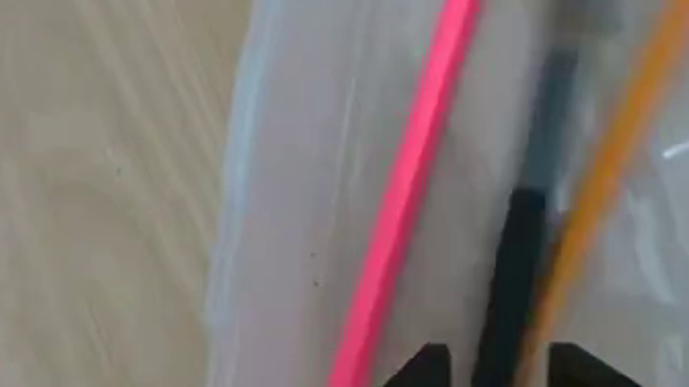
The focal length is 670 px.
Query: Please estimate how far the black pen at (517, 252) lies from the orange pencil at (646, 87). (Unit: centimeters) Digits only.
Result: 4.5
Query: Please determine how far apart the spot at (159, 173) and the pink pencil at (414, 169) are. (Unit: centimeters) Digits only.
Result: 6.0
Query: How far away from the viewer does the orange pencil at (646, 87) sit, in centimeters? Digits only.
Result: 13.9
Query: If you stretched a string from the spot at (653, 87) straight to the spot at (562, 50), how long would it be, in centimeters? Digits only.
Result: 2.1
